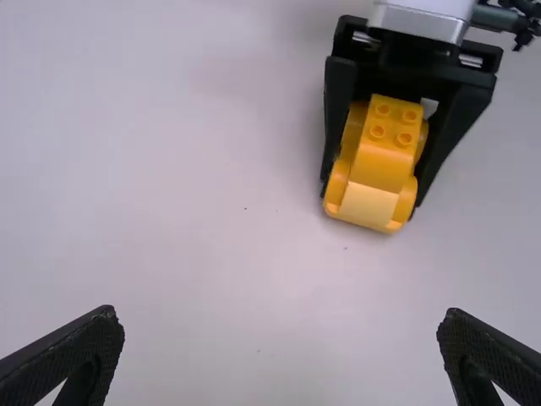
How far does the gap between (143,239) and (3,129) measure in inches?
6.19

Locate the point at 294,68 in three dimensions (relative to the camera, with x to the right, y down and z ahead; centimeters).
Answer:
(1.5, -12.1, 29.0)

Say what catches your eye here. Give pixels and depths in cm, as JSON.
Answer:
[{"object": "yellow taxi", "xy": [385, 156], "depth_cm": 19.2}]

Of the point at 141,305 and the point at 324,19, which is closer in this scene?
the point at 141,305

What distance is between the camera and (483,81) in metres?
0.189

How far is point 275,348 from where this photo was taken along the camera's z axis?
0.206 meters

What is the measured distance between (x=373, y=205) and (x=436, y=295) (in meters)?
0.077

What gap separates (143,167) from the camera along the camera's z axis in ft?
0.828

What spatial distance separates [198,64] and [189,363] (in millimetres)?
240

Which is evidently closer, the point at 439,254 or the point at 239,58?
the point at 439,254

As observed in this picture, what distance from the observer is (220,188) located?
24.6 centimetres

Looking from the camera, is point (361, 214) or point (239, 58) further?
point (239, 58)

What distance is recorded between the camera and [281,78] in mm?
286

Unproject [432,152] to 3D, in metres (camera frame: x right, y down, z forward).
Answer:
(0.098, -0.034, 0.209)

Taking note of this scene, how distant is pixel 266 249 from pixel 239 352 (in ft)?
0.221

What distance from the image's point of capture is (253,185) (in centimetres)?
24.8

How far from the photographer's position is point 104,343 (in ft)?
0.282

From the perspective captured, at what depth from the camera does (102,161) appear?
0.255m
